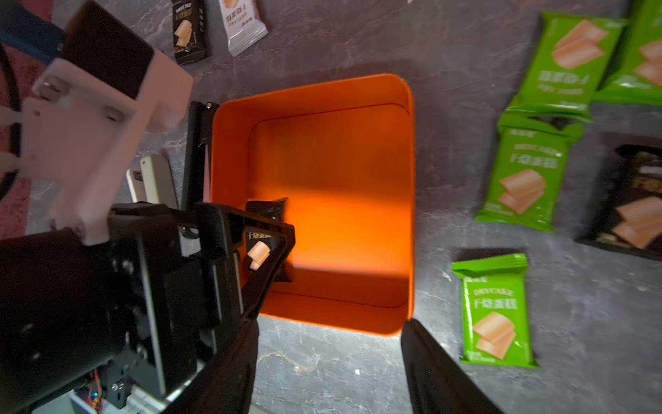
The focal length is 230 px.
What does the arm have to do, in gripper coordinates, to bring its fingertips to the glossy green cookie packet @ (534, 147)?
The gripper should go 15.9 centimeters right, 4.3 centimeters up and 11.6 centimeters forward.

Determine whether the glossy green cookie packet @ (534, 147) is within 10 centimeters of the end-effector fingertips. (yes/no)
no

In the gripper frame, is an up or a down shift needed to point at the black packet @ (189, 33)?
For pointing at the black packet @ (189, 33), the required vertical shift in the gripper's frame is up.

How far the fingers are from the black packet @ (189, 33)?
Close to 37.3 centimeters.

